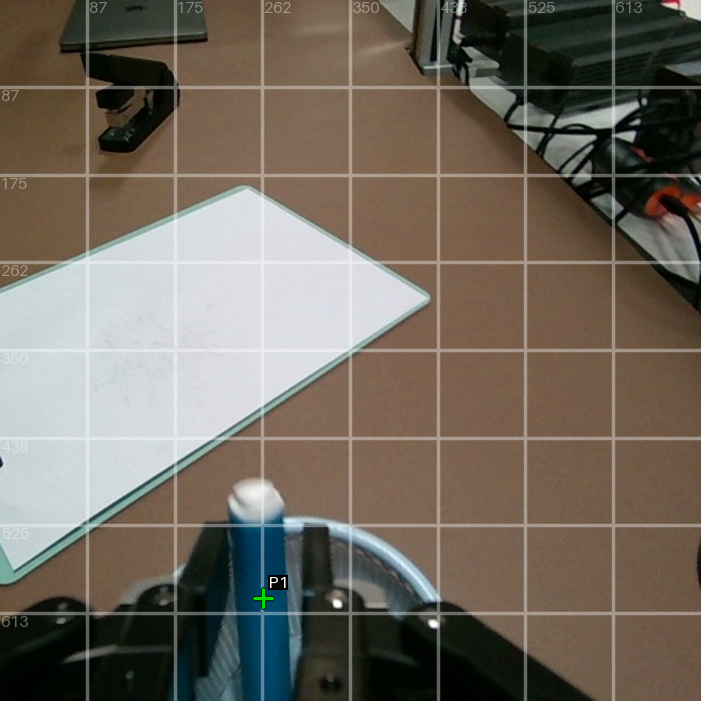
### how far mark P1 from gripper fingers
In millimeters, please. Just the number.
30

